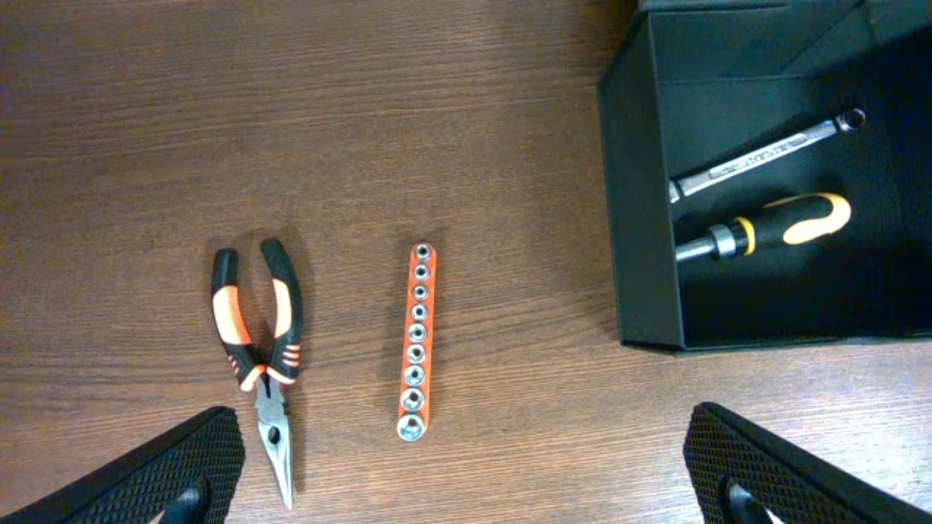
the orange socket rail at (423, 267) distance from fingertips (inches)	8.1
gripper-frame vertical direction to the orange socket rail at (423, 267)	down
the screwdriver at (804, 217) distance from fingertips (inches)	11.3
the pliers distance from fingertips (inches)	9.0
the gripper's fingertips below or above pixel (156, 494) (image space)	above
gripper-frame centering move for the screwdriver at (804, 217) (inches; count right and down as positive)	(8.1, 1.1)
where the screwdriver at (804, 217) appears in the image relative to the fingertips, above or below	above
